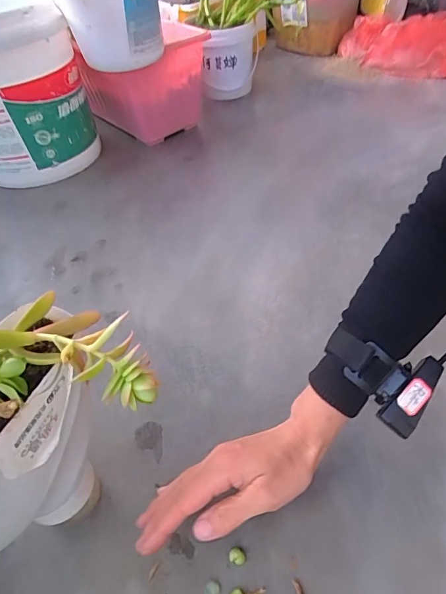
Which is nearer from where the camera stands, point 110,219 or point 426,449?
point 426,449

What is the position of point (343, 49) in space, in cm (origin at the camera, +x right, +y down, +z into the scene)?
(32.2, -66.3, 102.4)

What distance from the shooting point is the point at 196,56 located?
753 mm

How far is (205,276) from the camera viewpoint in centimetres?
56.0

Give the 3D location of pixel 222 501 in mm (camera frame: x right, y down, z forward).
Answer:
(1, 154, 312)

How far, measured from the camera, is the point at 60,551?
364 mm

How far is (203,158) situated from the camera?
769 millimetres

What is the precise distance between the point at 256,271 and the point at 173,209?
20.3cm

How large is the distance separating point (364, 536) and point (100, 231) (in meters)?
0.54

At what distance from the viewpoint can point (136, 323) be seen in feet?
1.70

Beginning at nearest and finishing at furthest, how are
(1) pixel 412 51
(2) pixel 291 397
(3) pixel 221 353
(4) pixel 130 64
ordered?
(2) pixel 291 397, (3) pixel 221 353, (4) pixel 130 64, (1) pixel 412 51

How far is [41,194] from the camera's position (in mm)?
745

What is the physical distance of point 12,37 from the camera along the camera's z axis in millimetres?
577

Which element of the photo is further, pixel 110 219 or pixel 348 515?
pixel 110 219

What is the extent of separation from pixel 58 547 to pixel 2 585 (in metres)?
0.04

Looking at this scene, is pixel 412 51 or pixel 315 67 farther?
pixel 315 67

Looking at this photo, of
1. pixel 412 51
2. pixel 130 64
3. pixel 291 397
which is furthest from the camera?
pixel 412 51

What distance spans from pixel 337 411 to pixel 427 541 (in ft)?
0.43

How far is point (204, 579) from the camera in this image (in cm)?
33.4

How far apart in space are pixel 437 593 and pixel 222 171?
0.65 m

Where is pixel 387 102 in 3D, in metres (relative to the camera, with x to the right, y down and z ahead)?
(0.369, -0.438, 0.853)

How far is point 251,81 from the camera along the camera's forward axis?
95.7 centimetres

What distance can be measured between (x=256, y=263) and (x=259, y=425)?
234 millimetres
